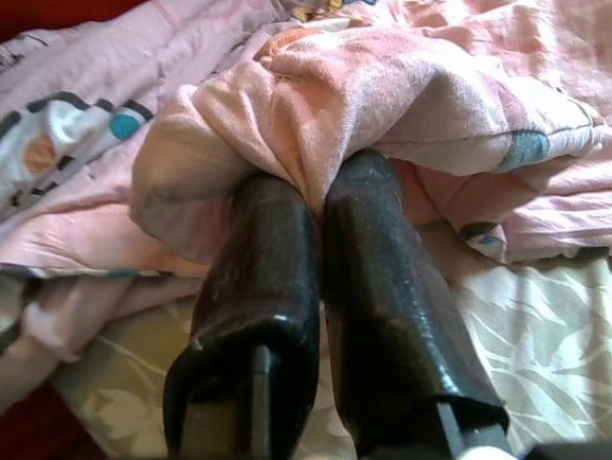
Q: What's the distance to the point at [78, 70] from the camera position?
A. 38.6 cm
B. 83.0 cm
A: A.
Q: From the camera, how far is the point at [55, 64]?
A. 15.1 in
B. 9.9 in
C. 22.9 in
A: A.
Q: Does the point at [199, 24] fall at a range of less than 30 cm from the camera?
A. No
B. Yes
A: A.
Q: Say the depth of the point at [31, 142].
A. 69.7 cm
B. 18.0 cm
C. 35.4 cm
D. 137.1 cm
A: C.
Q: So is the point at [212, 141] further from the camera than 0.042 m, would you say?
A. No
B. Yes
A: B.
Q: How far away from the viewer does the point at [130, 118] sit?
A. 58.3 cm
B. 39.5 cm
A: B.
